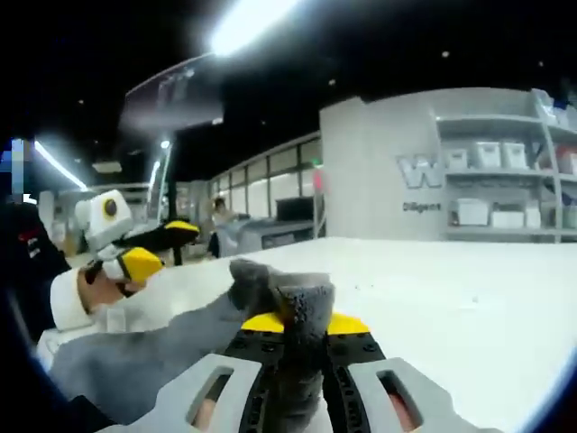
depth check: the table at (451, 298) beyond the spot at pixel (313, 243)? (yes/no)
no
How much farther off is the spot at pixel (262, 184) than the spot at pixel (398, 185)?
2.49 m
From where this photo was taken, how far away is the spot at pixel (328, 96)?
2.53 m
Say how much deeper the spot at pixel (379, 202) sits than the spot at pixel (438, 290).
2.18 m
